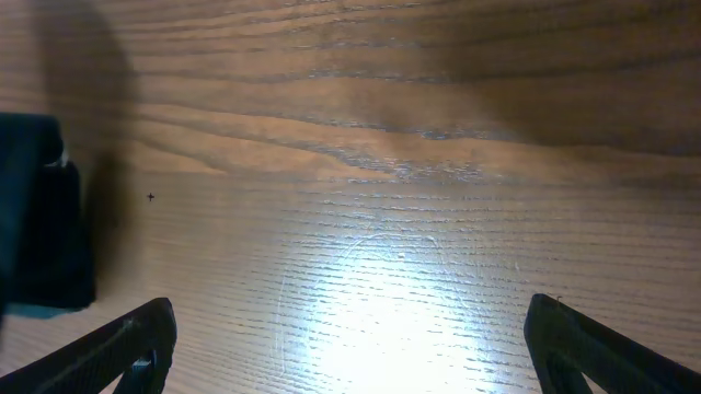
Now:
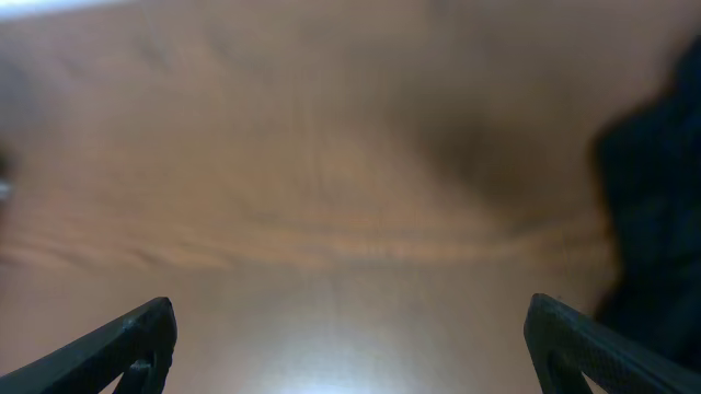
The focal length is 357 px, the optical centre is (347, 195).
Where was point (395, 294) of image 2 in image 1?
[477, 238]
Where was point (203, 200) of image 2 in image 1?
[162, 72]
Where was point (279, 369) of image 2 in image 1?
[291, 327]
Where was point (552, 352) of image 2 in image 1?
on the gripper
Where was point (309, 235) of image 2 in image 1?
[328, 131]
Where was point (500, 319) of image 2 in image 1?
[682, 298]
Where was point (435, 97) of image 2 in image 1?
out of view
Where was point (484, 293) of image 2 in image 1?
[657, 250]
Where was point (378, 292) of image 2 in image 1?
[445, 232]
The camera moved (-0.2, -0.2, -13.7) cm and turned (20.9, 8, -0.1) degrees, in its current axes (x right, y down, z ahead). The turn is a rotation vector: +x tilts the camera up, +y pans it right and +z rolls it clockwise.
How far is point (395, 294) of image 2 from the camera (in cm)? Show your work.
Same point in image 1: (477, 238)
Lens distortion: small
With the camera's turn undone = (477, 238) rotated by (-20.9, -8, 0.1) degrees = (434, 378)
Shift in y = 378 - 294 = 84 px
Pixels from centre = 378 - 195 = 183 px
Depth = (focal length × move down - pixels from centre × move ahead) / shift = (357 × (-0.2) - 183 × (-13.7)) / 84 = (-71.4 - (-2507.1)) / 84 = 2435.7 / 84 = 29.0 cm
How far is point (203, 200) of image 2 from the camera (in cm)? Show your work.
Same point in image 1: (162, 72)
Lens distortion: small
With the camera's turn undone = (162, 72) rotated by (-20.9, -8, 0.1) degrees = (107, 202)
Shift in x = 107 - 203 = -96 px
Pixels from centre = 107 - 347 = -240 px
Depth = (focal length × move right - pixels from centre × move ahead) / shift = (357 × (-0.2) - (-240) × (-13.7)) / (-96) = (-71.4 - 3288) / (-96) = -3359.4 / (-96) = 35.0 cm
